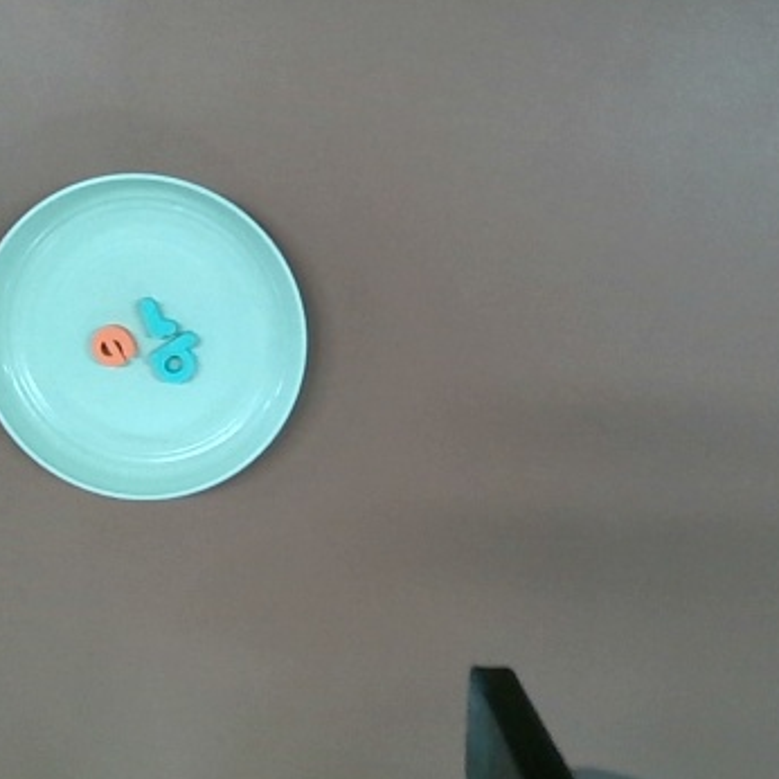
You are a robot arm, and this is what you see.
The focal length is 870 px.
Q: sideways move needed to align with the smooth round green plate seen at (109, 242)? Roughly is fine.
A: 3 in to the left
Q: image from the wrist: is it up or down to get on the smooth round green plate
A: up
